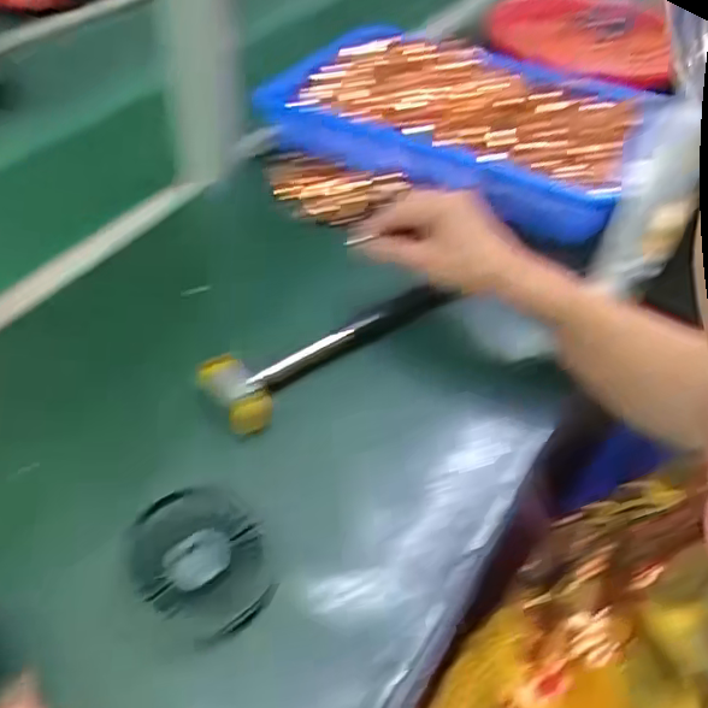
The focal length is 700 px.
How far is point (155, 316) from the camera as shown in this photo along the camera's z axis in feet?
1.97

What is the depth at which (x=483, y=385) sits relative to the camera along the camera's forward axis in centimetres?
58.0

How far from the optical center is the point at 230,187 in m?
0.69

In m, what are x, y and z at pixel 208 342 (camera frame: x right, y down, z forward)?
(-0.129, -0.010, 0.618)

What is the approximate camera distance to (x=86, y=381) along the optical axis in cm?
56.3

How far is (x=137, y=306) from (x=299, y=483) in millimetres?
208

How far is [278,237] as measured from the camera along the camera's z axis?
25.75 inches

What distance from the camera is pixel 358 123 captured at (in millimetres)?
740

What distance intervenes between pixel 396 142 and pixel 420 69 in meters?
0.14

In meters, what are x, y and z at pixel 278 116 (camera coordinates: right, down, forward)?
(-0.080, -0.254, 0.743)

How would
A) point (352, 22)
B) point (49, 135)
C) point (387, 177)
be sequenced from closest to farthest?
point (387, 177) < point (49, 135) < point (352, 22)

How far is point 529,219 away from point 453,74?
26.5cm

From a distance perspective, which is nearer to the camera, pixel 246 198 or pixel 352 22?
pixel 246 198

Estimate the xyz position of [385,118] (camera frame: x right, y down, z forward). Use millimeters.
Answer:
(35, -256, 756)

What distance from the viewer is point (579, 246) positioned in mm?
610

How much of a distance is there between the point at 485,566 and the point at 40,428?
0.34m

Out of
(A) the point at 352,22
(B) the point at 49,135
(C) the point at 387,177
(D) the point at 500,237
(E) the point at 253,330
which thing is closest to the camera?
(D) the point at 500,237

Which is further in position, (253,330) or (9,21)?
(9,21)

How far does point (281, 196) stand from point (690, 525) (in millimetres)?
505

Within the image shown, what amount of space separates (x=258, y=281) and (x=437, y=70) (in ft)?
1.18

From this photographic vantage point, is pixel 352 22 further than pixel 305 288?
Yes

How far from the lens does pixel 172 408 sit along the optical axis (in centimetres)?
58.2

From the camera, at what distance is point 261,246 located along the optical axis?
64.3 cm
